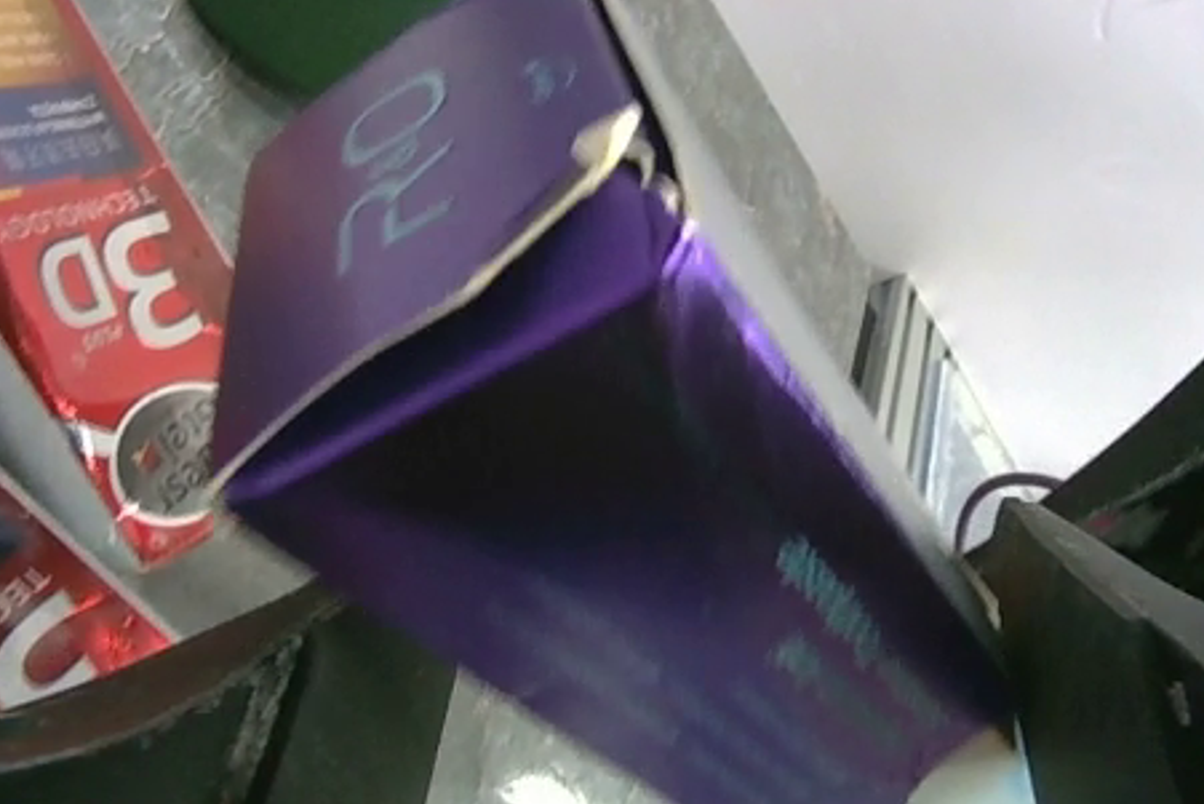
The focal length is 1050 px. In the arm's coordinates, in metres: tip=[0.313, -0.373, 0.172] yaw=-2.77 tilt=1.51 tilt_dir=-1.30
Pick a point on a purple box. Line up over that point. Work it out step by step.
Purple box: pixel (532, 404)
Where the gripper would land: (232, 685)
Offset right in the picture ≈ -0.070 m (measured parallel to the ground, though from here the point appears right of the landing spot)
Offset up in the picture ≈ -0.028 m (measured parallel to the ground, though from here the point appears above the landing spot)
Picture right, in the arm's axes = (cos(yaw), sin(yaw)) = (cos(-2.77), sin(-2.77)) = (-0.932, -0.363)
Picture up, in the arm's axes = (-sin(yaw), cos(yaw)) = (0.363, -0.932)
Move = offset right × picture right + offset up × picture up = -0.070 × (-0.932, -0.363) + (-0.028) × (0.363, -0.932) = (0.055, 0.052) m
New position = tip + move = (0.313, -0.373) + (0.055, 0.052) = (0.368, -0.321) m
Length of the move = √(0.055² + 0.052²) = 0.076 m
Lined up already (within 0.02 m)? 0.076 ≥ 0.02, so no
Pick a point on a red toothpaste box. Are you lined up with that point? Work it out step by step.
Red toothpaste box: pixel (17, 145)
Where the gripper would land: (232, 685)
Offset right in the picture ≈ -0.076 m
Offset up in the picture ≈ 0.085 m
Picture right, in the arm's axes = (cos(yaw), sin(yaw)) = (cos(-2.77), sin(-2.77)) = (-0.932, -0.363)
Picture up, in the arm's axes = (-sin(yaw), cos(yaw)) = (0.363, -0.932)
Move = offset right × picture right + offset up × picture up = -0.076 × (-0.932, -0.363) + 0.085 × (0.363, -0.932) = (0.102, -0.052) m
New position = tip + move = (0.313, -0.373) + (0.102, -0.052) = (0.415, -0.425) m
Length of the move = √(0.102² + (-0.052)²) = 0.114 m
Lined up (within 0.02 m)? 0.114 ≥ 0.02, so no
